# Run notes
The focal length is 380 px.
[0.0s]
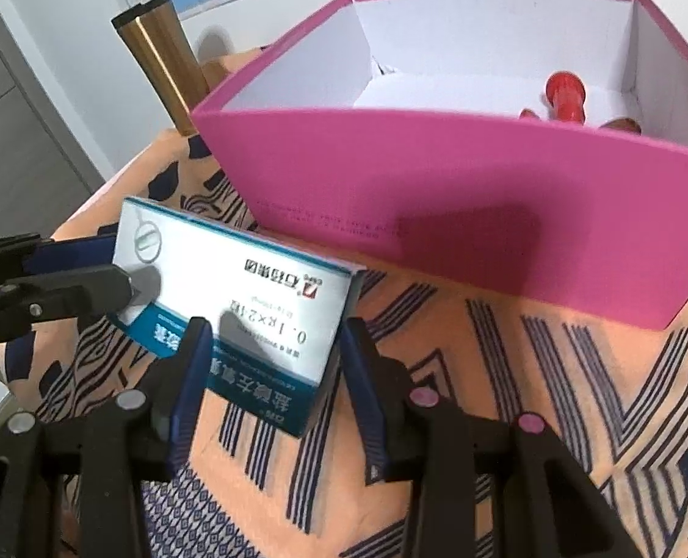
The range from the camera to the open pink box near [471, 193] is 14.8 cm.
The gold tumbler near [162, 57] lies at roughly 36.2 cm from the camera.
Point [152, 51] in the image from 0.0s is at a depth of 34.9 cm.
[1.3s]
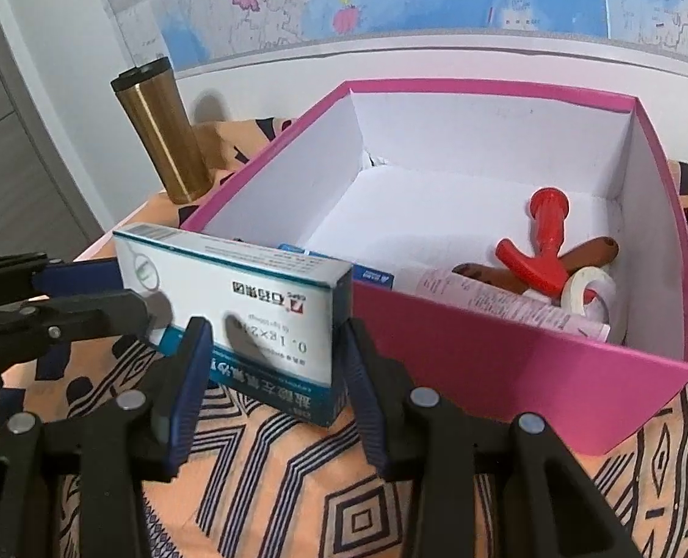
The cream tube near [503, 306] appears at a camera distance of 20.3 cm.
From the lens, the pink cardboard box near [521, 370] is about 14.5 cm away.
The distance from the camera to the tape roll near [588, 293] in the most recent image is 22.5 cm.
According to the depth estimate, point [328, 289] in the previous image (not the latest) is 11.8 cm from the camera.
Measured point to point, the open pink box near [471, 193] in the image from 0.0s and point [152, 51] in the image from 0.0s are 42.0 cm apart.
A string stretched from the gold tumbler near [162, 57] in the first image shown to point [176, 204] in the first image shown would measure 21.0 cm.
